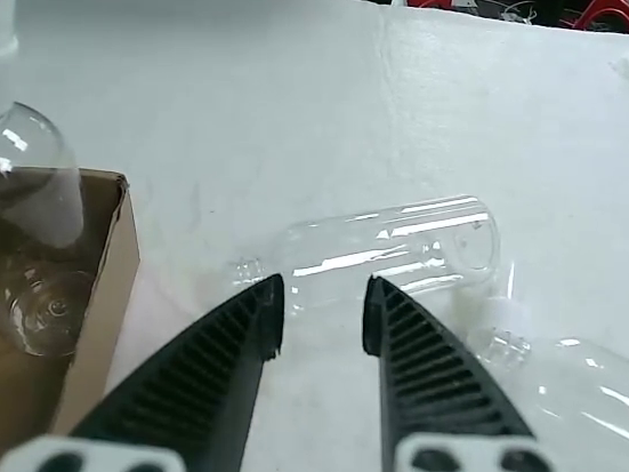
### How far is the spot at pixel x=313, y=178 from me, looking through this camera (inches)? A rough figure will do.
11 inches

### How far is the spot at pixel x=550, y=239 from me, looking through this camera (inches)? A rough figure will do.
10 inches

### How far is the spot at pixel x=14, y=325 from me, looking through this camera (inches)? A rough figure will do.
8 inches

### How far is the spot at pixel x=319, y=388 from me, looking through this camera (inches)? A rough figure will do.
8 inches

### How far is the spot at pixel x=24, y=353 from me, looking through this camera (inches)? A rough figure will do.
8 inches

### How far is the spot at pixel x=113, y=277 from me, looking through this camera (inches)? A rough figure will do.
7 inches

